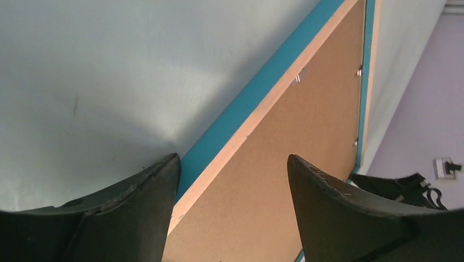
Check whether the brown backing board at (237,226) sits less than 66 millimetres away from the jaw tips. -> no
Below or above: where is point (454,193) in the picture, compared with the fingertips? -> below
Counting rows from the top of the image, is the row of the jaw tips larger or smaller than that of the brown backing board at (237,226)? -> smaller
